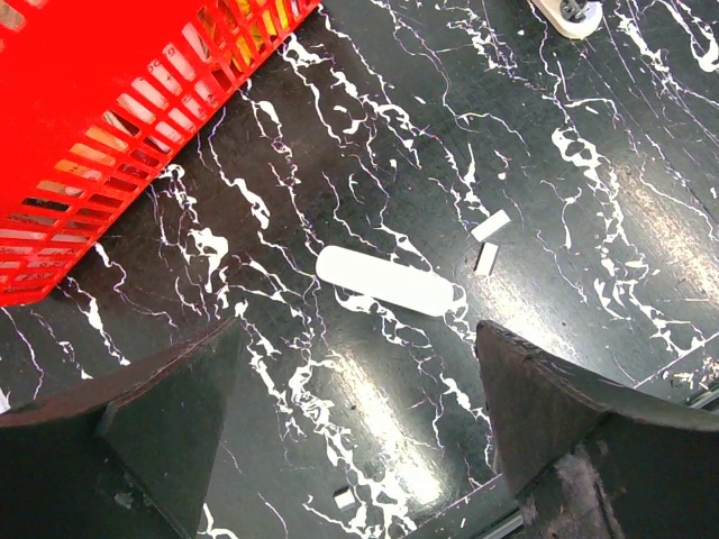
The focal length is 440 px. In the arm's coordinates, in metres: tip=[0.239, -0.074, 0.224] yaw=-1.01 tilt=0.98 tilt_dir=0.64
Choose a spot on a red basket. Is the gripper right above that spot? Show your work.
Red basket: at (110, 83)
Going straight down, the gripper lands at: (387, 326)
Gap right in the image ≈ -0.165 m
Gap up in the image ≈ 0.149 m
Image right, in the arm's axes = (cos(yaw), sin(yaw)) = (cos(-1.01), sin(-1.01)) = (0.532, -0.847)
Image up, in the arm's axes = (-sin(yaw), cos(yaw)) = (0.847, 0.532)
Move = gap right · image right + gap up · image up = -0.165 · (0.532, -0.847) + 0.149 · (0.847, 0.532) = (0.038, 0.219) m
Target = tip + move = (0.239, -0.074) + (0.038, 0.219) = (0.277, 0.145) m
Length of the move = √(0.038² + 0.219²) = 0.222 m
Lined up (within 0.02 m)? 0.222 ≥ 0.02, so no
